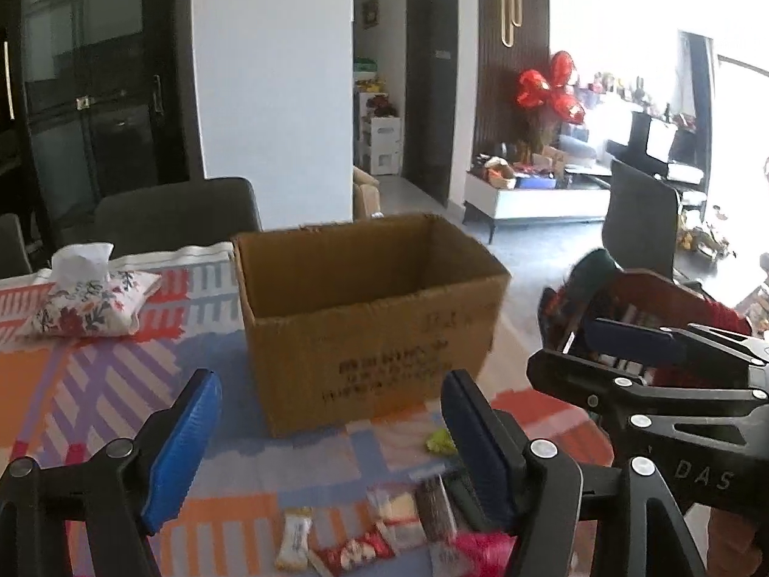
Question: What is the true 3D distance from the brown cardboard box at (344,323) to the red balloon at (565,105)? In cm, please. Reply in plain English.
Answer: Estimated: 258.2 centimeters.

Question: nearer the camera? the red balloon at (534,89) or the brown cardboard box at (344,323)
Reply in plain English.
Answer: The brown cardboard box is nearer.

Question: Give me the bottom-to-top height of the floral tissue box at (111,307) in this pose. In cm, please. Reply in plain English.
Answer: I'd say 5.9 centimeters.

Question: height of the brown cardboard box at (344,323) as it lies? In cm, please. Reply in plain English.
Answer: It stands 14.8 centimeters high.

